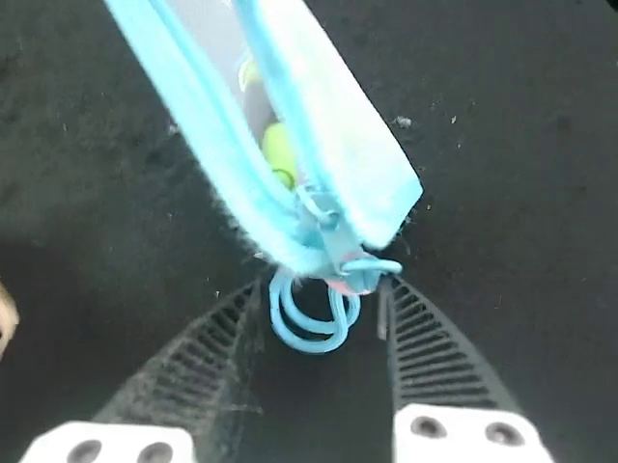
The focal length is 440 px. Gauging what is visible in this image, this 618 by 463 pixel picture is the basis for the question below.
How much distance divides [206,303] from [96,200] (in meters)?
0.085

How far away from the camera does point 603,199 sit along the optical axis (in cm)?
30.6

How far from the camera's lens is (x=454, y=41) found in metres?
0.320

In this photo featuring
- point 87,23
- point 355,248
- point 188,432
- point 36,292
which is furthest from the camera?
point 87,23

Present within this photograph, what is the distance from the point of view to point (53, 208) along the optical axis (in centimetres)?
24.1

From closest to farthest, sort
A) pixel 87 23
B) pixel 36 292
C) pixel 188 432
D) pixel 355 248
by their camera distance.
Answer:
pixel 188 432 < pixel 355 248 < pixel 36 292 < pixel 87 23

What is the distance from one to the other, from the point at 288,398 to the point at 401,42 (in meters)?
0.249

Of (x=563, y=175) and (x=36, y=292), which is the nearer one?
(x=36, y=292)

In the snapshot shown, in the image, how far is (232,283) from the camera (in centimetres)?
24.3

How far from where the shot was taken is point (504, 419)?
0.081 m

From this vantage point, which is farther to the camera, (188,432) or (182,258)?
(182,258)

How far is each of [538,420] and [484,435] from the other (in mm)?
219

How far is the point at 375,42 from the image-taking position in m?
0.310

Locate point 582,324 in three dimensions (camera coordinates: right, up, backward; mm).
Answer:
(177, -62, -278)

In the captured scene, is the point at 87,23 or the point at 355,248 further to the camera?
the point at 87,23

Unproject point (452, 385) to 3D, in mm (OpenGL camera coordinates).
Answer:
(32, -34, -94)

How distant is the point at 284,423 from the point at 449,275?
0.425ft

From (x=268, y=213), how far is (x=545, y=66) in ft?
0.965

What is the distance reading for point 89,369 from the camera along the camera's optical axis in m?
0.219

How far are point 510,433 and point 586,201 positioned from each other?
0.277 metres

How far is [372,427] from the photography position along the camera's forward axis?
23.8 centimetres

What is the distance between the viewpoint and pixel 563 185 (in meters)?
0.300

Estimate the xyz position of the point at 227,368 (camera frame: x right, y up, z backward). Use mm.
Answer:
(-17, -31, -96)
